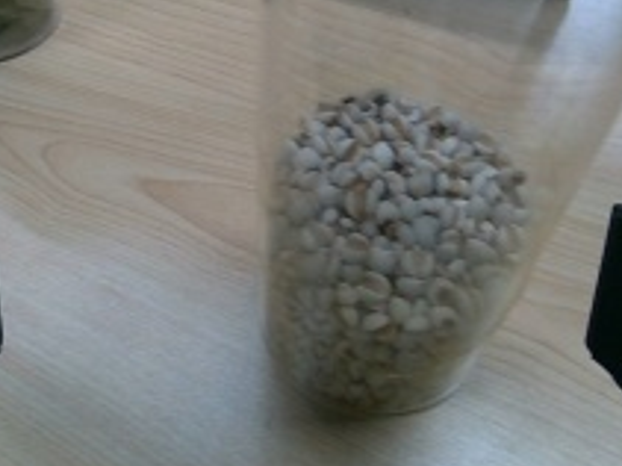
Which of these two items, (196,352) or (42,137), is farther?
(42,137)

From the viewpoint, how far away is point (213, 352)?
0.183 meters

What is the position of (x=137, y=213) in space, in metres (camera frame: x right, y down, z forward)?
(-0.059, -0.006, 0.211)

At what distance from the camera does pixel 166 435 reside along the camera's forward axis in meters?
0.168

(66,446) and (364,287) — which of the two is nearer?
(364,287)

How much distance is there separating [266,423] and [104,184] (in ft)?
0.331

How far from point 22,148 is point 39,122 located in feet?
0.048

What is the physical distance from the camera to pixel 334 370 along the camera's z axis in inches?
6.36

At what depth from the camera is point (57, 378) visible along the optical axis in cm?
17.5

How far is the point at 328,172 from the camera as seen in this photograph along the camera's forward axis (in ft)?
0.489

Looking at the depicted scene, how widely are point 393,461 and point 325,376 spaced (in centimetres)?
2.8

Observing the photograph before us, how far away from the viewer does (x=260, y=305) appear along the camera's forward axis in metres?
0.193

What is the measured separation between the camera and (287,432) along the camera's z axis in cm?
17.2

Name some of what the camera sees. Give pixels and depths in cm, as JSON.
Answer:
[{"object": "wooden table", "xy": [98, 178], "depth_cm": 22.0}]

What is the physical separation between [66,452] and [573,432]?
0.131m

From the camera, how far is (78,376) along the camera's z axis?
0.578 ft

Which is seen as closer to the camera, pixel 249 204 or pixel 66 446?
pixel 66 446

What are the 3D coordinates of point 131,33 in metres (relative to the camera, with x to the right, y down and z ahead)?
(-0.079, -0.088, 0.270)
